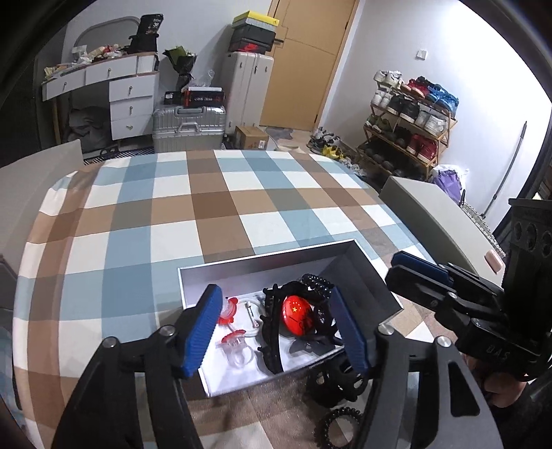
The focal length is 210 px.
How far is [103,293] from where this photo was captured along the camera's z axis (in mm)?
165

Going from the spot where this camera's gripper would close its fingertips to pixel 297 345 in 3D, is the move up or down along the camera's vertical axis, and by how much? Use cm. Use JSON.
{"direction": "down", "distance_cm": 7.1}

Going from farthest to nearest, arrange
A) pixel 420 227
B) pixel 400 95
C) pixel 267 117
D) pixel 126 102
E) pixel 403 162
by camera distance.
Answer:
1. pixel 267 117
2. pixel 403 162
3. pixel 400 95
4. pixel 126 102
5. pixel 420 227

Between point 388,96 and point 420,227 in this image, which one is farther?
point 388,96

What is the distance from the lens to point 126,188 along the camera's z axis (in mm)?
286

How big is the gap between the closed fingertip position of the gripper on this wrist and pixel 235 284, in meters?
0.069

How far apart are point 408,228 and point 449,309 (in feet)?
1.344

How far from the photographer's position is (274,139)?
70.63 inches

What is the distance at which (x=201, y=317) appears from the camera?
8.4 centimetres

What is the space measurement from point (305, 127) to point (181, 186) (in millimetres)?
2293

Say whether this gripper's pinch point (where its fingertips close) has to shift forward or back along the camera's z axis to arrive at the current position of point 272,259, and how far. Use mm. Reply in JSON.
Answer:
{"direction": "forward", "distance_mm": 55}

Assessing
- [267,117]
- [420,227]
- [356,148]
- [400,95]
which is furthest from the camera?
[267,117]

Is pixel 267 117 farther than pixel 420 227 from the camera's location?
Yes

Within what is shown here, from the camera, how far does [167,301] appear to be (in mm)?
187

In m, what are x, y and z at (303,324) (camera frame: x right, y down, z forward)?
(0.026, 0.085, 0.191)

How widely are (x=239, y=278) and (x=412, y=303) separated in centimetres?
25.3

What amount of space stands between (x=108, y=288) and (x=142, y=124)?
1494 mm

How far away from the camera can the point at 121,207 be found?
257mm

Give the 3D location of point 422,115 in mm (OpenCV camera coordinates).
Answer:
(964, -794, 982)

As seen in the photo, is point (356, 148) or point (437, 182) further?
point (356, 148)

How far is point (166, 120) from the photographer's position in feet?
3.337

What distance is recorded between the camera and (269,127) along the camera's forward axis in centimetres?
205.3

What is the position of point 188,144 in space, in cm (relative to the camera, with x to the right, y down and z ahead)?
(-55.4, -57.7, 117.7)

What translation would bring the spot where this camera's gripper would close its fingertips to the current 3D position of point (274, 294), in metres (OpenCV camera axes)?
(-0.001, 0.022, 0.073)

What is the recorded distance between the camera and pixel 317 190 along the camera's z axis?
1.345ft

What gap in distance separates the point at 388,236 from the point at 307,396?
31.2 centimetres

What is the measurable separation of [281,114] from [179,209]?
2138 mm
